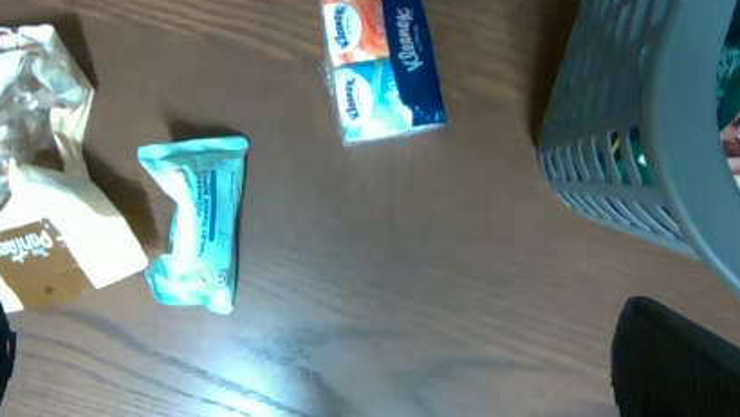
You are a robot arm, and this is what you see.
> If you slide a card upward over the picture from the bottom, which of the plastic packet at pixel (49,244) or the small teal soft packet at pixel (194,168) disappears later?
the small teal soft packet
> Using column numbers that increase to the right, is the column of the small teal soft packet at pixel (194,168) the smaller number compared with the plastic packet at pixel (49,244)?
no
> If the items were listed from top to bottom as they appear in the image, would the plastic packet at pixel (49,244) come after the small teal soft packet at pixel (194,168)?
yes
